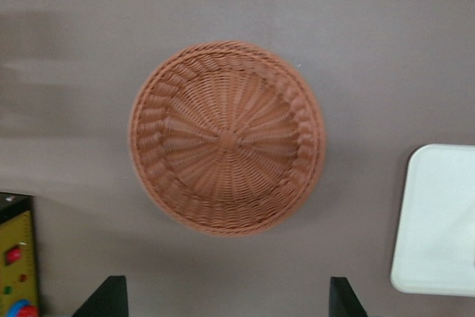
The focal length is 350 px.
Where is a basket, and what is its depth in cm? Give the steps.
Pixel: (226, 137)
Edge pixels: (129, 138), (325, 138)
Apparent size = 325 − 129 = 196 px
Physical size ≈ 29.0 cm
Distance = focal length × physical size / apparent size = 350 × 29.0 / 196 = 51.8 cm
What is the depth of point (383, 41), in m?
0.52
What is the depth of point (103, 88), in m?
0.56
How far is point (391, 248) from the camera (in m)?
0.60
